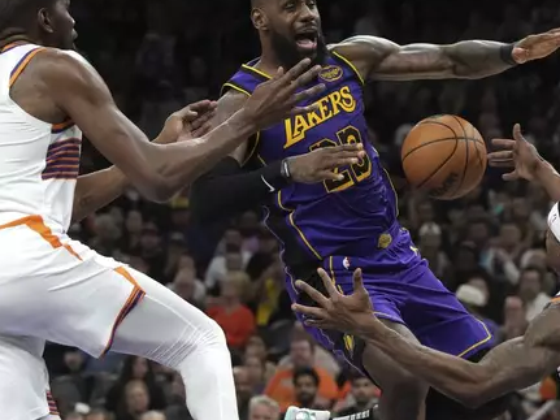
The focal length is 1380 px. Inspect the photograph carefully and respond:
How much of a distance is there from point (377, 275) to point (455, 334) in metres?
0.49

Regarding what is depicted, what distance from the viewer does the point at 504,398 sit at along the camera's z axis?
661 centimetres

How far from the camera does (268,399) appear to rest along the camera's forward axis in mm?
9253

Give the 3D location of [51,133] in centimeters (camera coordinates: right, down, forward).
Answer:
(-84, -28, 509)

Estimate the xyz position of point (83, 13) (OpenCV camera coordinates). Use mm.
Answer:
(-2527, -2527, 17857)

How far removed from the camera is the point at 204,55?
1732cm

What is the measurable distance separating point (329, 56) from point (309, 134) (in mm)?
505

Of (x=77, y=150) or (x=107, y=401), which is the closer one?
(x=77, y=150)

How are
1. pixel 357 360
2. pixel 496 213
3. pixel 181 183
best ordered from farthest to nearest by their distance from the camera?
pixel 496 213, pixel 357 360, pixel 181 183

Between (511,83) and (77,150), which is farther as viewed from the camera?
(511,83)

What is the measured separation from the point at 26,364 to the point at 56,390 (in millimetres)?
5646

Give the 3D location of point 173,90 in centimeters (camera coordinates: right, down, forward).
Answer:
(-128, -144, 1667)

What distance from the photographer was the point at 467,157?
6.72m

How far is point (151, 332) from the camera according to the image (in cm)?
507

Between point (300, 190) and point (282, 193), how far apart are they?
89 millimetres

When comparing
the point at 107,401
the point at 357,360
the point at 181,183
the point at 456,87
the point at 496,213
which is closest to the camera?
the point at 181,183

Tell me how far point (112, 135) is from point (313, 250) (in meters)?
1.93

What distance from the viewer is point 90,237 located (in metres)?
13.7

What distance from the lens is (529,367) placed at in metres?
5.11

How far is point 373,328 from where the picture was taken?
16.5 ft

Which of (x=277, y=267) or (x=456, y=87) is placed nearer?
(x=277, y=267)

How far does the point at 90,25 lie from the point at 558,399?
961 centimetres

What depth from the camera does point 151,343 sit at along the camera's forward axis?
5102 millimetres
